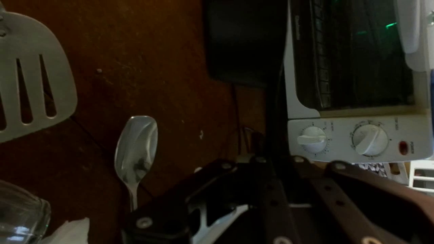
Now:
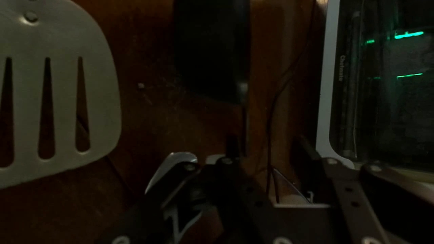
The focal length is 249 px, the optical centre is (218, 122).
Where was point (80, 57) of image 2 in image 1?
[40, 54]
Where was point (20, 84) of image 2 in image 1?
[2, 78]
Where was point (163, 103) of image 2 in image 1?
[122, 82]
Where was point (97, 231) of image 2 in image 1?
[85, 180]
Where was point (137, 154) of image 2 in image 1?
[107, 123]
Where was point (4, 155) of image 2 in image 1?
[2, 125]
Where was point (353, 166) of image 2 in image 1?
[319, 115]
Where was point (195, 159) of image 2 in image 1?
[155, 122]
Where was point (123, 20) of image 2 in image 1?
[73, 23]
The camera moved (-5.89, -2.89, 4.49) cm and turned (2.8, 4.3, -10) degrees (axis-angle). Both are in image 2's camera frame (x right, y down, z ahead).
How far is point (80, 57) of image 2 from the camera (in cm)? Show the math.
Match in image 1: (40, 54)
Lens distortion: small
Without the rotation = (40, 54) rotated by (-2.8, -4.3, 10) degrees = (28, 31)
Parallax in x = 28 - 80 = -52 px
Pixels from centre = 28 - 218 = -190 px
Depth = (focal length × move right - pixels from centre × move ahead) / parallax = (249 × (-5.89) - (-190) × 4.49) / (-52) = (-1466.61 - (-853.1)) / (-52) = -613.51 / (-52) = 11.8 cm
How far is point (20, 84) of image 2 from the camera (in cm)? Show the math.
Match in image 1: (2, 78)
Lens distortion: small
Without the rotation = (2, 78) rotated by (-2.8, -4.3, 10) degrees = (-19, 47)
Parallax in x = -19 - 20 = -39 px
Pixels from centre = -19 - 218 = -237 px
Depth = (focal length × move right - pixels from centre × move ahead) / parallax = (249 × (-5.89) - (-237) × 4.49) / (-39) = (-1466.61 - (-1064.13)) / (-39) = -402.48 / (-39) = 10.3 cm
